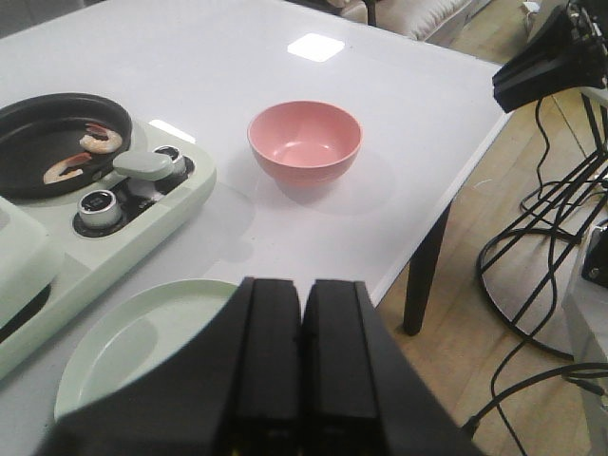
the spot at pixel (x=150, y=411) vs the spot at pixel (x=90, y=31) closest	the spot at pixel (x=150, y=411)
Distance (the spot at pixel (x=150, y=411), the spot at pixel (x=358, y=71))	758 mm
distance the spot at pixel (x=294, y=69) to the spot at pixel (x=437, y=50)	261 mm
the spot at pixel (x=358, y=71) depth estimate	771 mm
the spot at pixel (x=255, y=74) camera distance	756 mm
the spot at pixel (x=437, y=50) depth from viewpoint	825 mm
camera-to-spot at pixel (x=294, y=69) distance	769 mm
